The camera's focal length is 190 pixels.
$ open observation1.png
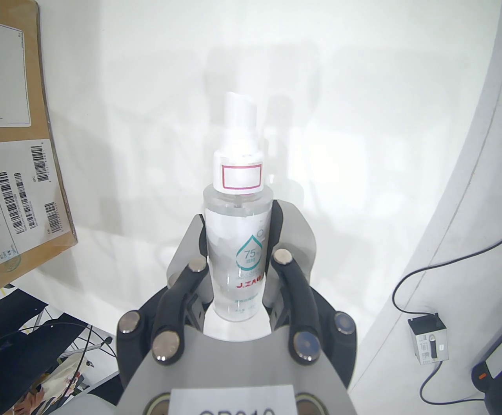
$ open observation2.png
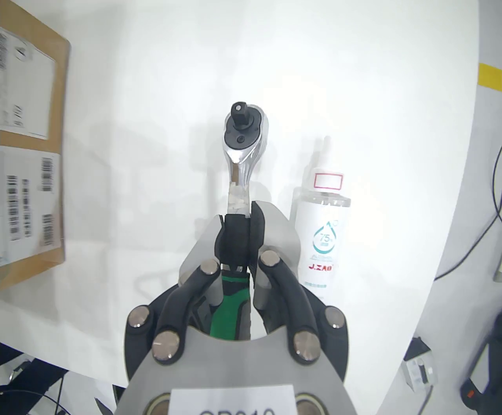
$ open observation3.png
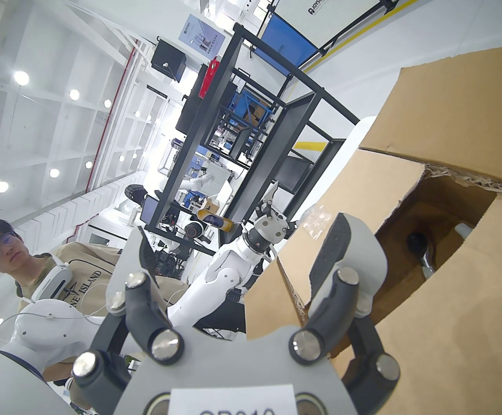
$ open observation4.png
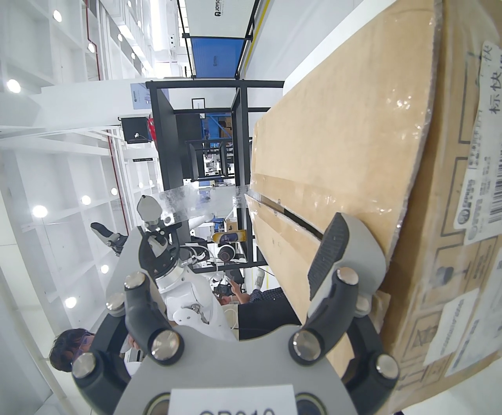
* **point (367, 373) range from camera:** 2 inches
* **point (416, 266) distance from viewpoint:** 3 inches
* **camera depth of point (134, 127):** 145 inches
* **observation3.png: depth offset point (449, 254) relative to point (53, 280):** -15 inches
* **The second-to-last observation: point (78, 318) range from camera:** 15 inches
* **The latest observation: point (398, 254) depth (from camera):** 3 inches
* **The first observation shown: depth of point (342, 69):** 4 inches
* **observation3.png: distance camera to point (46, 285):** 25 inches
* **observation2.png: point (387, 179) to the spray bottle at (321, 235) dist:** 3 inches
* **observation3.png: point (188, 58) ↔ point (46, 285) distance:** 161 inches
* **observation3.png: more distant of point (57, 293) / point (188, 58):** point (188, 58)
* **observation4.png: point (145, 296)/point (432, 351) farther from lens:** point (432, 351)
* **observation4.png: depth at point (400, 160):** 3 inches
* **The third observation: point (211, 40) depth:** 124 inches
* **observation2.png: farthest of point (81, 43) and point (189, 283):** point (81, 43)
